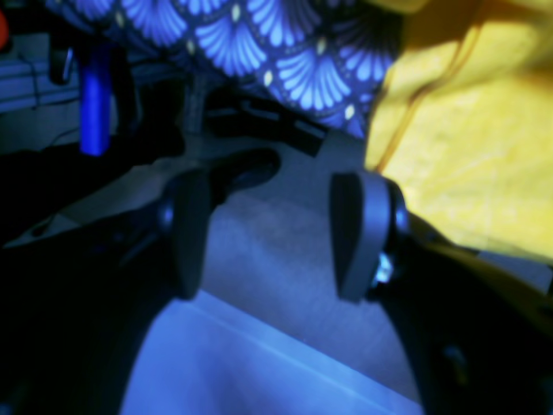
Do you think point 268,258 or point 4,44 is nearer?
point 4,44

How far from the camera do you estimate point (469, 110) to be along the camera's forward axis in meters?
0.11

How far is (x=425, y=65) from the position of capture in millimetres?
107

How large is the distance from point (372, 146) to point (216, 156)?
3.192 feet

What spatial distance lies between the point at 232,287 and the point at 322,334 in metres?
0.40

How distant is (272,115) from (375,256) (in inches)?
33.68

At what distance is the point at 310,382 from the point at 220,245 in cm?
61.8

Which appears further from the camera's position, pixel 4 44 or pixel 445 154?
pixel 4 44

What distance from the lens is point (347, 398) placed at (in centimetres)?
115.1

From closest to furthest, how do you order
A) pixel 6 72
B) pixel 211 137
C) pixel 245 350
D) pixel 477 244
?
pixel 477 244 → pixel 6 72 → pixel 211 137 → pixel 245 350

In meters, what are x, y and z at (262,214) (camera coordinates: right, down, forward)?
(-0.047, 0.023, 1.072)

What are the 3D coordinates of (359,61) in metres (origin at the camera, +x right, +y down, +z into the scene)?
(0.033, -0.058, 0.126)

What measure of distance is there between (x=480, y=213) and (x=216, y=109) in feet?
3.08

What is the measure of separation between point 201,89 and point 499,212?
95.7cm

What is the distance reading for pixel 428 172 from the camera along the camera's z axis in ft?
0.43

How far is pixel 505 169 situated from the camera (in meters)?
0.12

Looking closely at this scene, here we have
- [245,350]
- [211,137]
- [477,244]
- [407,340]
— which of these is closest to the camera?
[407,340]

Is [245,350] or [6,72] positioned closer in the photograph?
[6,72]

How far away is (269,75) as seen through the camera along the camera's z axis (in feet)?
0.46

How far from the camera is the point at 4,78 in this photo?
417 mm

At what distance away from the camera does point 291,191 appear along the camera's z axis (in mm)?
1004

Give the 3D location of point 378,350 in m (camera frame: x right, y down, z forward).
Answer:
(0.382, 0.536, 1.166)

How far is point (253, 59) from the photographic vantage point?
138 mm
